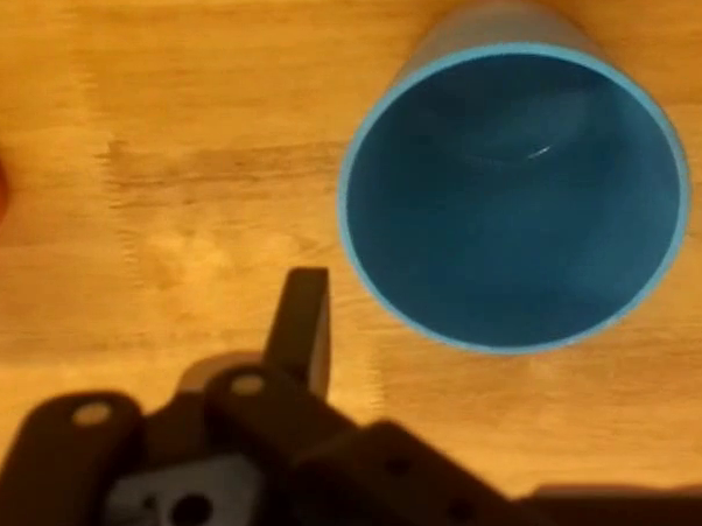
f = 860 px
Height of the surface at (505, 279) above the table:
6.5 cm.
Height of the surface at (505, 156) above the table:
0.0 cm.
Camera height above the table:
25.4 cm.
